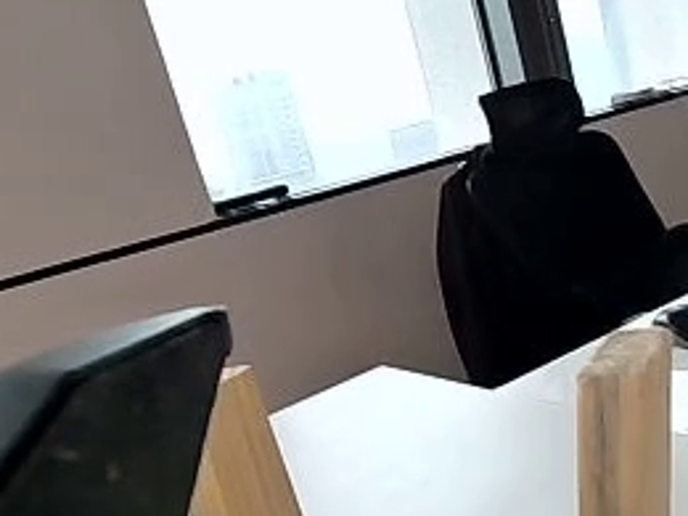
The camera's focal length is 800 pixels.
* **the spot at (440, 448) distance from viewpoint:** 2.5 ft.
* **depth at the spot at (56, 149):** 5.2 ft.
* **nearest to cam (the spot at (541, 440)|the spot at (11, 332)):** The spot at (541, 440).
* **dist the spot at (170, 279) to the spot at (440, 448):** 3.2 ft.
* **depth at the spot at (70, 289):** 5.1 ft.
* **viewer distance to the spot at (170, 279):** 5.3 ft.
